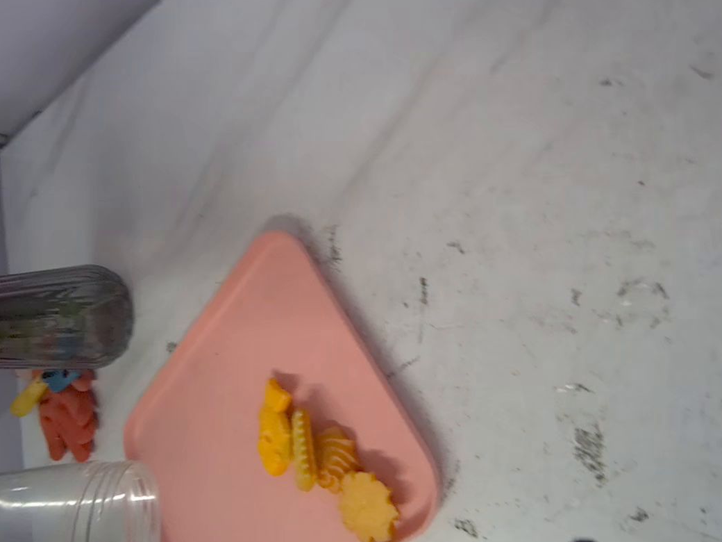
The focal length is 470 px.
Between the point at (x=10, y=338) and the point at (x=568, y=495), the more distant from the lens is the point at (x=10, y=338).
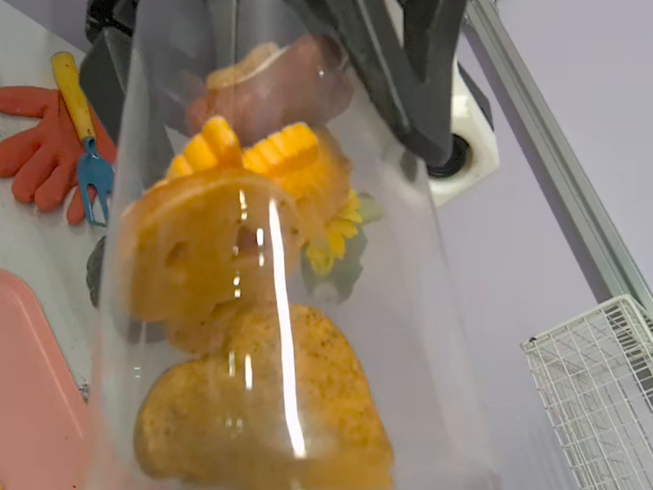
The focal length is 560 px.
Between the point at (x=35, y=46) and the point at (x=495, y=42), the more distant from the lens is the point at (x=495, y=42).
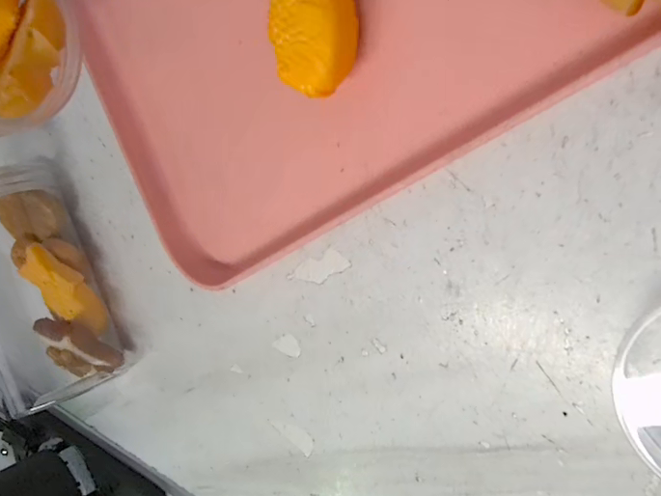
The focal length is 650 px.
Between the point at (x=521, y=384) and the point at (x=331, y=366), the more distant from the lens is the point at (x=331, y=366).
